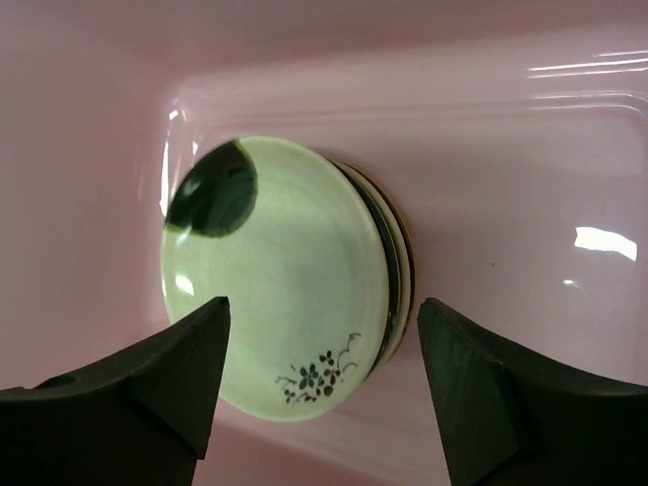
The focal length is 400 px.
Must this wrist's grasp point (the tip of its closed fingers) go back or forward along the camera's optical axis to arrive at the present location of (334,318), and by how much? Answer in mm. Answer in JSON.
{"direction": "forward", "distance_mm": 49}

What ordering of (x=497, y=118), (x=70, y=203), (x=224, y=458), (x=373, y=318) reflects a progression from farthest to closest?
(x=224, y=458)
(x=70, y=203)
(x=497, y=118)
(x=373, y=318)

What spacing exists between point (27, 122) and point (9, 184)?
41 mm

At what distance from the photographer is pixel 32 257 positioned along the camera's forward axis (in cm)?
26.2

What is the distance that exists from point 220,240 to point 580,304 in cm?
19.8

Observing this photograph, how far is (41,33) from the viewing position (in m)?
0.235

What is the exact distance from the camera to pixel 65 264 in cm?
27.9

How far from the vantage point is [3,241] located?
248 mm

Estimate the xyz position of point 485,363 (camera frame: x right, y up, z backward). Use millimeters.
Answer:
(34, -25, -87)

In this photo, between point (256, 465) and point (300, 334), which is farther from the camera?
point (256, 465)

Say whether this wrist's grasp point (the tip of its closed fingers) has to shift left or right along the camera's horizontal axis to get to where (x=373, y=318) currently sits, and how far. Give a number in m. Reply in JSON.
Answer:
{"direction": "right", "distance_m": 0.023}

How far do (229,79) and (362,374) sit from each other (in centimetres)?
23.0

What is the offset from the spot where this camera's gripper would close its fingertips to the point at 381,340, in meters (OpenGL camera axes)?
(0.027, -0.023, -0.043)

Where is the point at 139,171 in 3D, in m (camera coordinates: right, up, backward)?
(-0.154, 0.061, -0.316)

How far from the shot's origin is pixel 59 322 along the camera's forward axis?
0.280 metres

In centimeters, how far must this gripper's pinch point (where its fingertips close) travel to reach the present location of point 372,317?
4.7

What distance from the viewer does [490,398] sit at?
85 millimetres

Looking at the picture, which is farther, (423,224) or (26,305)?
(26,305)

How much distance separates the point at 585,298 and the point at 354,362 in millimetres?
125

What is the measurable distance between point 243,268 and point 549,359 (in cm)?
16.7

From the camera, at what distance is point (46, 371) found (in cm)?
27.6

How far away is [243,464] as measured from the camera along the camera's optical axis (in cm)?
29.3

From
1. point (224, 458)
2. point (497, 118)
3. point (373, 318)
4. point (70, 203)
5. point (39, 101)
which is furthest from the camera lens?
point (224, 458)

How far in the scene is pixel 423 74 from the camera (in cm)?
23.4

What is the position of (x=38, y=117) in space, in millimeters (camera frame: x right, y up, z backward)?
(-188, 84, -253)

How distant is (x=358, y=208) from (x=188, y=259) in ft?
0.367

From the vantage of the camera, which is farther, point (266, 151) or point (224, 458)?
point (224, 458)
